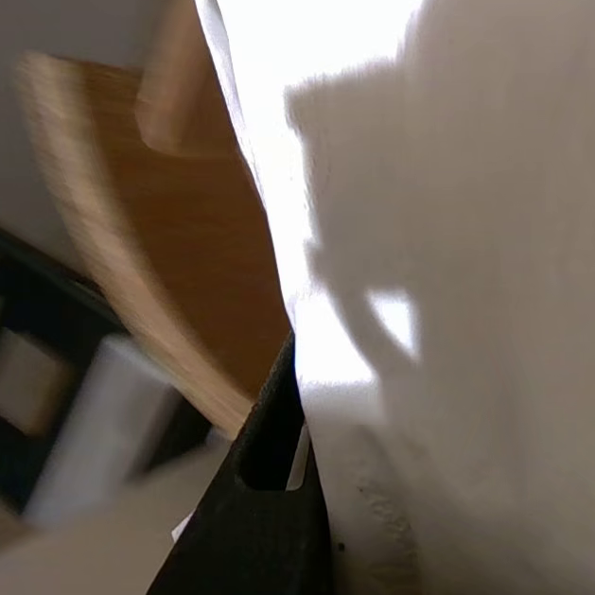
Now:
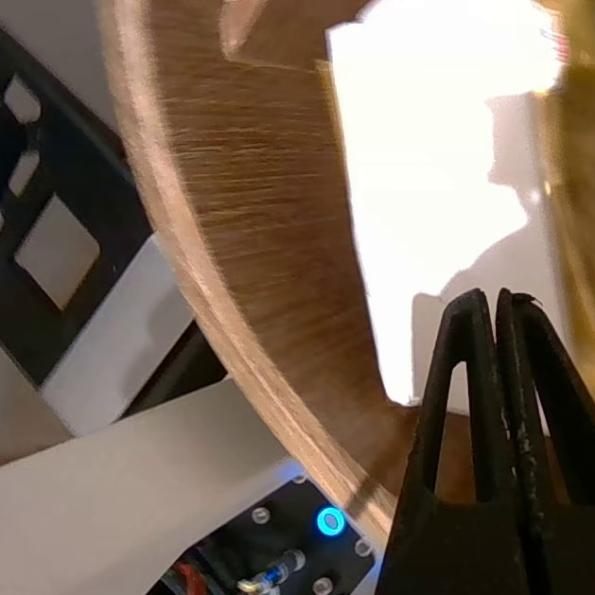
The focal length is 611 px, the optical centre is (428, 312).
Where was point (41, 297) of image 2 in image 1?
[7, 427]
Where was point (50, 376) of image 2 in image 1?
[30, 501]
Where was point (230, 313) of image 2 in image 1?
[198, 367]
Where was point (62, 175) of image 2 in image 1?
[12, 306]
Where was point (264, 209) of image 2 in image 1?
[212, 277]
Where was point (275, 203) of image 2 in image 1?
[221, 272]
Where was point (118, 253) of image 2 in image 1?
[78, 365]
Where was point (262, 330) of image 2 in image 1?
[230, 377]
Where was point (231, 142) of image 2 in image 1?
[172, 224]
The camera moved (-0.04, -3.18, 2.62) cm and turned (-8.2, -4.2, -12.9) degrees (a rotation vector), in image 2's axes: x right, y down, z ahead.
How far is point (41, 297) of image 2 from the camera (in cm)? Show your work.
Same point in image 1: (7, 427)
Lens distortion: too large to triangulate
Estimated depth ≈ 37.3 cm
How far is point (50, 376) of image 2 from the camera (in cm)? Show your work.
Same point in image 1: (30, 501)
Lens distortion: too large to triangulate
Estimated depth ≈ 37.2 cm
